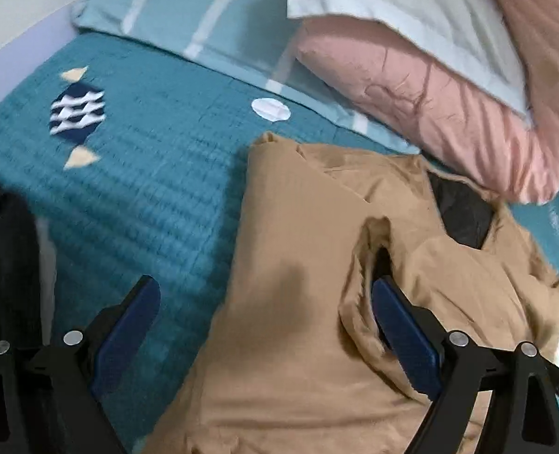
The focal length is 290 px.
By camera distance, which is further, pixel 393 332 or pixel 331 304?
pixel 331 304

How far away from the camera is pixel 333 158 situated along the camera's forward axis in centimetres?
27.0

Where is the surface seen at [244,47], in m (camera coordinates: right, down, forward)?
(-0.048, -0.256, 0.351)

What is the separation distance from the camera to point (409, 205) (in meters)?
0.29

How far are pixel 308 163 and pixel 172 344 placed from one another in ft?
0.64

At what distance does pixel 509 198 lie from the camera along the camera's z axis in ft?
1.19

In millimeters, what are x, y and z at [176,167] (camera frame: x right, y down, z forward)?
(-107, -61, 281)

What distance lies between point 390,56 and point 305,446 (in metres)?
0.40

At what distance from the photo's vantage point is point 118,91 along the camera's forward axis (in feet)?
1.00

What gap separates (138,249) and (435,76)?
395 millimetres

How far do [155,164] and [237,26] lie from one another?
0.813ft

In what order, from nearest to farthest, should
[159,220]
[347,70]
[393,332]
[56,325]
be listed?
[393,332], [56,325], [159,220], [347,70]

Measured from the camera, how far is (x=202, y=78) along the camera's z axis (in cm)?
35.4

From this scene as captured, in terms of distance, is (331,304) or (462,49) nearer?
(331,304)

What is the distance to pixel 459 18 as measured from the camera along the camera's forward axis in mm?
248

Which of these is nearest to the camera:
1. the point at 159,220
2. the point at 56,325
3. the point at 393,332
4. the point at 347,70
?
the point at 393,332

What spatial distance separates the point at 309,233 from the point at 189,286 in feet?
0.35

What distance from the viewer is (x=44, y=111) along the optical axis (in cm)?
26.4

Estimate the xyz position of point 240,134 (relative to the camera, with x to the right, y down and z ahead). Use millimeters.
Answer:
(-45, -108, 321)

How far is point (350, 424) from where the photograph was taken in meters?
0.17

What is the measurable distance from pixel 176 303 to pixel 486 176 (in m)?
0.45

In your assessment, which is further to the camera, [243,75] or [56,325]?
[243,75]

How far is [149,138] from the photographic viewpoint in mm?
288
